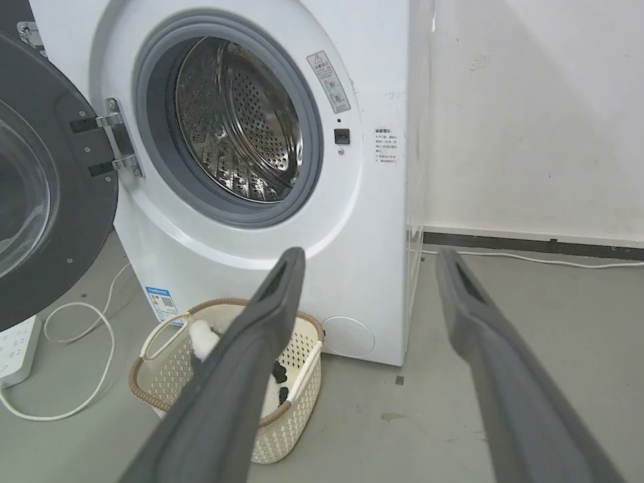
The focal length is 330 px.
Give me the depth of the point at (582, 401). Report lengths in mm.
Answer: Approximately 548 mm
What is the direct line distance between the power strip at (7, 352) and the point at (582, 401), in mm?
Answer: Approximately 1269 mm
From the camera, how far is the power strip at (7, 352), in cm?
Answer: Approximately 84.0 cm
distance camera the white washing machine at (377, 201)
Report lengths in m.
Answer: Approximately 0.479 m
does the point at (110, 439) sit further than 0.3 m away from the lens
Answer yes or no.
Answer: Yes
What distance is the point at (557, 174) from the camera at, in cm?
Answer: Approximately 82.3 cm
